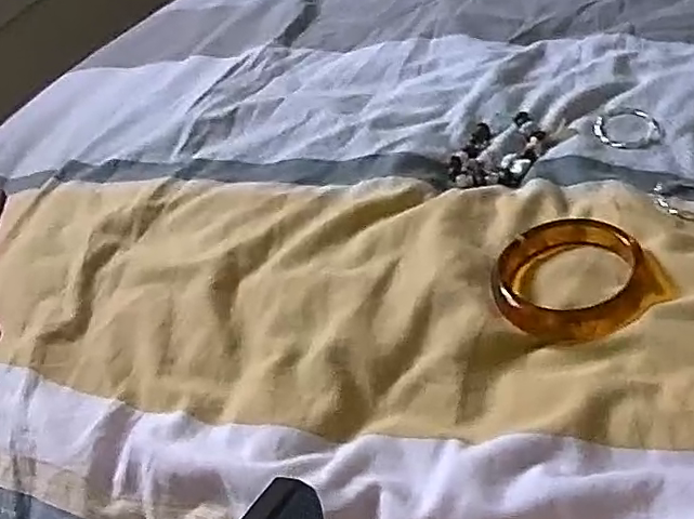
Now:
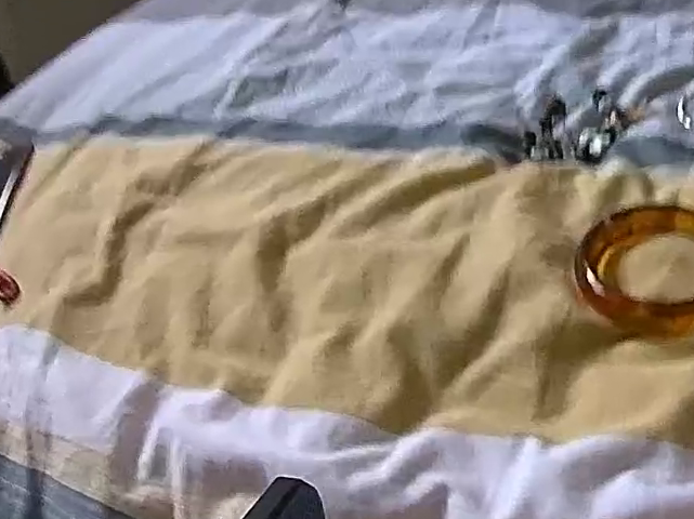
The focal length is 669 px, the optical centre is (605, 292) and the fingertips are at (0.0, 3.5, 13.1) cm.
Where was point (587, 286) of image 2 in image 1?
[502, 300]
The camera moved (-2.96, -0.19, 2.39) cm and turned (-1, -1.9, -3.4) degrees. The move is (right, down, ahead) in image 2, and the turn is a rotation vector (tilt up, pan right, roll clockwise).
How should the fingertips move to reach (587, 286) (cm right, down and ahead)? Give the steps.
In image 1: (502, 300)
Lens distortion: small
Without the rotation = (502, 300) rotated by (1, 1.9, 3.4) degrees = (525, 283)
Parallax in x = 525 − 587 = -62 px
Pixels from centre = 525 − 605 = -80 px
Depth = (focal length × move right − pixels from centre × move ahead) / parallax = (669 × (-2.96) − (-80) × 2.39) / (-62) = (-1980.24 − (-191.2)) / (-62) = -1789.04 / (-62) = 28.9 cm
Right of the camera = (x − centre x) × depth / focal length = (587 − 605) × 28.9 / 669 = -0.8 cm
Down from the camera = (y − centre y) × depth / focal length = (286 − 292) × 28.9 / 669 = -0.3 cm
Offset = (right, down, depth) − fingertips = (-0.8, -0.3, 28.9) − (0.0, 3.5, 13.1) = (-0.8, -3.8, 15.8) cm
Would the fingertips close on that exact spot? no
